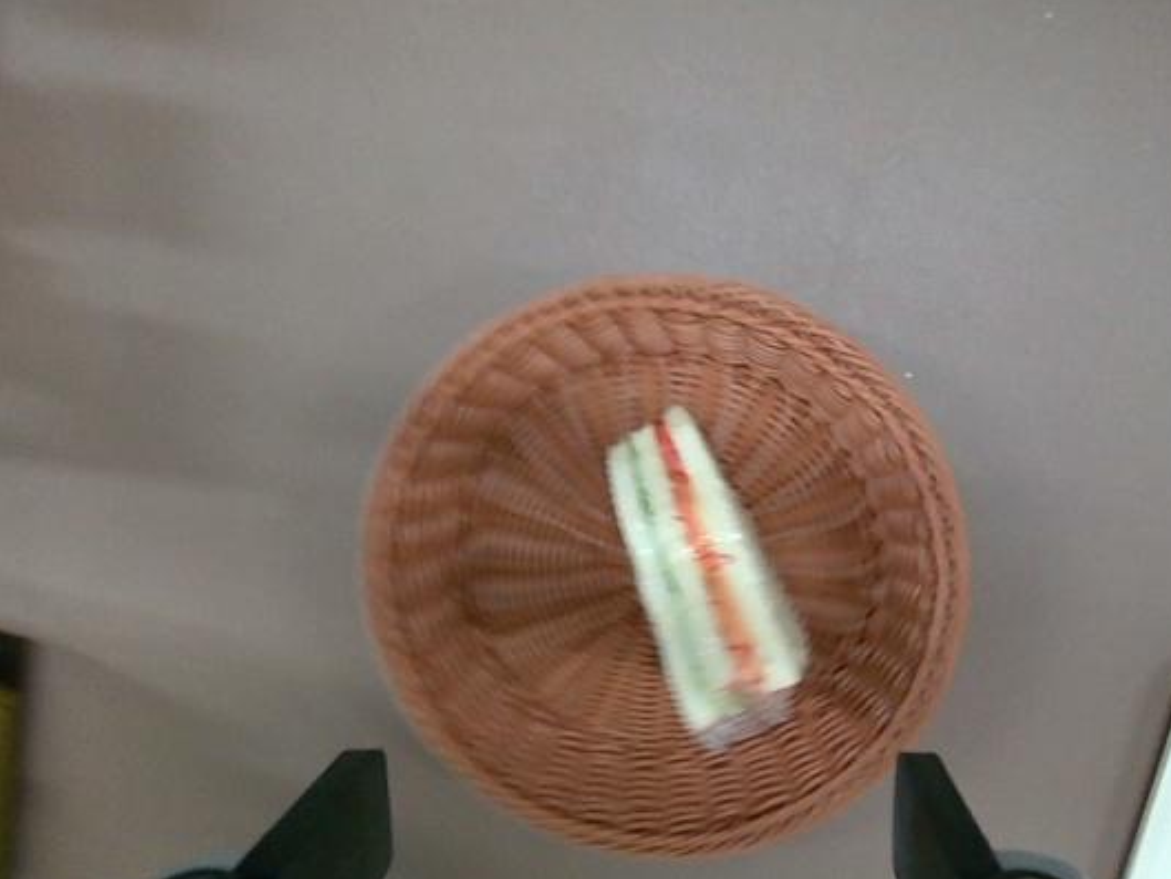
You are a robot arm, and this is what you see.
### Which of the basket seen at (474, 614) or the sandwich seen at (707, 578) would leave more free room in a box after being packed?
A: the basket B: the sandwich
B

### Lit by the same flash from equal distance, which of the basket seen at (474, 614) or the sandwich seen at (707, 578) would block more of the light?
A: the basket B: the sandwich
A

